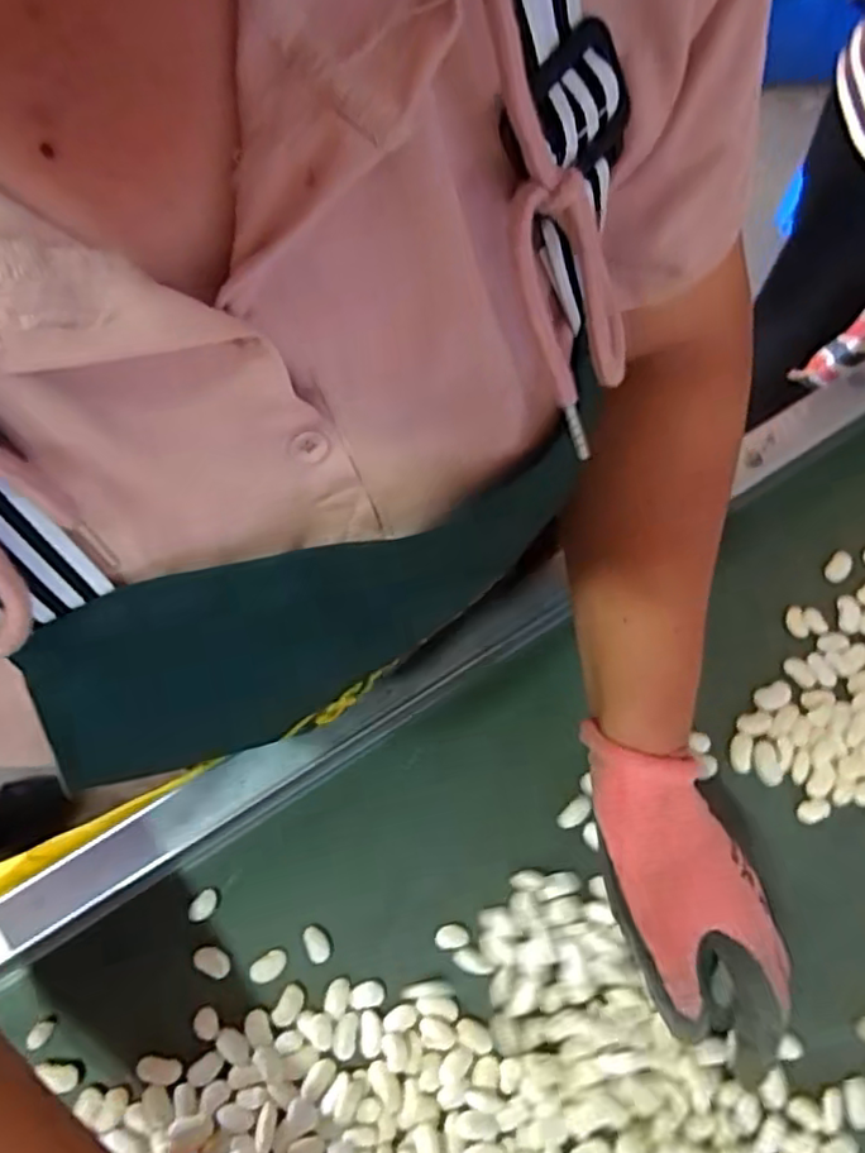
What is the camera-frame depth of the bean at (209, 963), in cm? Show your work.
Opposite edges: (193, 963), (231, 963)
True size across the line of sight ≈ 2.1 cm
Apparent size = 231 - 193 = 38 px
Focal length ≈ 780 px
Depth = focal length * true size / apparent size = 780 * 2.1 / 38 = 43.1 cm
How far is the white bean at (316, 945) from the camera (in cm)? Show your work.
Opposite edges: (311, 925), (323, 964)
True size across the line of sight ≈ 2.2 cm
Apparent size = sqrt((323 - 311)^2 + (964 - 925)^2) = 41 px
Depth = focal length * true size / apparent size = 780 * 2.2 / 41 = 41.9 cm
